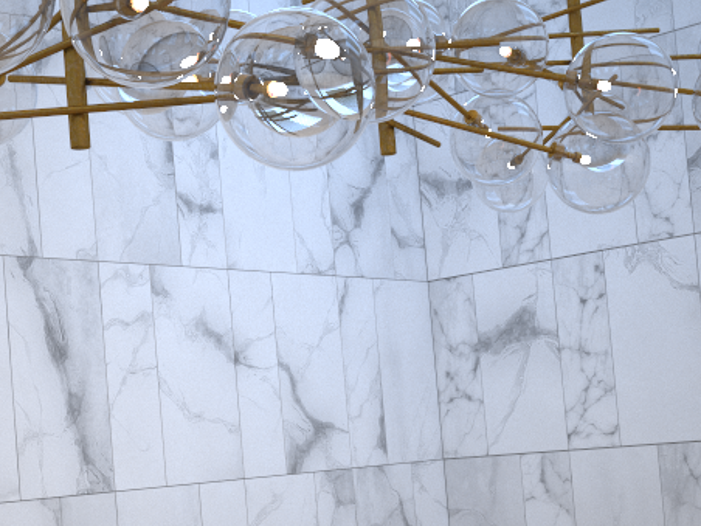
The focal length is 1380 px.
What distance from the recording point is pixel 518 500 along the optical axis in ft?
30.1

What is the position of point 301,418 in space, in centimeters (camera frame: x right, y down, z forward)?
(-30, 96, 850)

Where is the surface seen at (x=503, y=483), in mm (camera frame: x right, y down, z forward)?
(1029, 1485, 9247)

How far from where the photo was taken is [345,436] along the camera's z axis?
8788 millimetres

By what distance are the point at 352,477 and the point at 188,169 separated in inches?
89.3

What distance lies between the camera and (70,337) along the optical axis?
7.20 meters

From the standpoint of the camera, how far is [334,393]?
877 centimetres

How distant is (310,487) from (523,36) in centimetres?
507

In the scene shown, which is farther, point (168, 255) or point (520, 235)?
point (520, 235)

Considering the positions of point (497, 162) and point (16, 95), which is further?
point (497, 162)

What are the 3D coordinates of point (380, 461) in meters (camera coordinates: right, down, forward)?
(0.20, 1.31, 9.04)

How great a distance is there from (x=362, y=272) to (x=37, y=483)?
3032 mm

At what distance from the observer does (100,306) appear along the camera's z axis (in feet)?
24.2

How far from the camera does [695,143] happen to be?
8519mm

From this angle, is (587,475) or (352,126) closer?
(352,126)

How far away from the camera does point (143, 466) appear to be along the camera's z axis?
744 centimetres

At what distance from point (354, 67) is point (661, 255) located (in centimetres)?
653

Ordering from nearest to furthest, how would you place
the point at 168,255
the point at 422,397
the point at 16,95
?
the point at 16,95 < the point at 168,255 < the point at 422,397

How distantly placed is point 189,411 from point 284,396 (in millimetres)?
816

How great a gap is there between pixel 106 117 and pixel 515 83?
163 inches

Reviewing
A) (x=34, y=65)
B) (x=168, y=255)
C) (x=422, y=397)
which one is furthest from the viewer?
(x=422, y=397)

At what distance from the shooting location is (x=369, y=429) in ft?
29.5

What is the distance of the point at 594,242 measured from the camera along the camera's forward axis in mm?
8912
